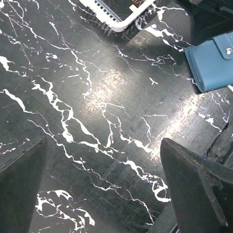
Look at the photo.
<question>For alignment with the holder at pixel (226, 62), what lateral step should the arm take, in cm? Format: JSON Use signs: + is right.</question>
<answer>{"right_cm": 18.7}</answer>
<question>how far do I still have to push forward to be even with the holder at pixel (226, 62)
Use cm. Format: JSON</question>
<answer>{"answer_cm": 18.9}</answer>
